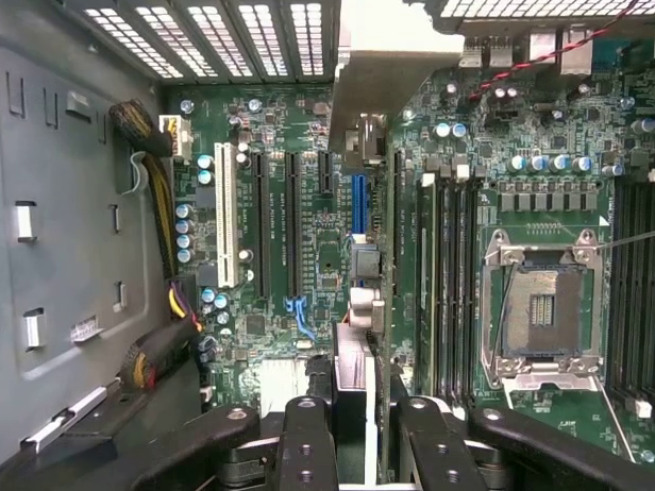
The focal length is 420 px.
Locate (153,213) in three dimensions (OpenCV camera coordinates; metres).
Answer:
(-0.102, -0.019, 0.247)

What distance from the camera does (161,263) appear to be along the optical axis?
0.255 m

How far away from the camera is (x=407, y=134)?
0.257 meters

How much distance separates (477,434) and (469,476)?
25 millimetres

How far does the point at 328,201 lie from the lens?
0.260 m

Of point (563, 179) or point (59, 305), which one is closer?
point (59, 305)

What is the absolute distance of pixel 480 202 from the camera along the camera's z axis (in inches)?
10.21

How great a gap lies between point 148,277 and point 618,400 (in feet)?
0.972

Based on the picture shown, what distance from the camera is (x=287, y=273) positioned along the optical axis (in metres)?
0.262

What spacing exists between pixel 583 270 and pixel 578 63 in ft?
0.399

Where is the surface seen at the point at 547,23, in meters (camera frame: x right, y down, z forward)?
(0.117, -0.118, 0.220)

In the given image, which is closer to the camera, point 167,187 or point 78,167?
point 78,167

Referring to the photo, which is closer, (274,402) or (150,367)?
(150,367)

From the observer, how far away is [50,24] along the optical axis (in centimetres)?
15.7

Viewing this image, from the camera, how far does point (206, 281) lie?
0.848ft

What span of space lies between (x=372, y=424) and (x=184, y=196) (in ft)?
0.633

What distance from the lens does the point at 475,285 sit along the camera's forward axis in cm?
26.0

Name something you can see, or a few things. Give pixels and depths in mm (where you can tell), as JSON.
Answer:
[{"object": "open CPU socket", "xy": [543, 308], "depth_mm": 263}, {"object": "card", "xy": [389, 204]}, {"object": "small capacitors", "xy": [185, 229], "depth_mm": 254}]
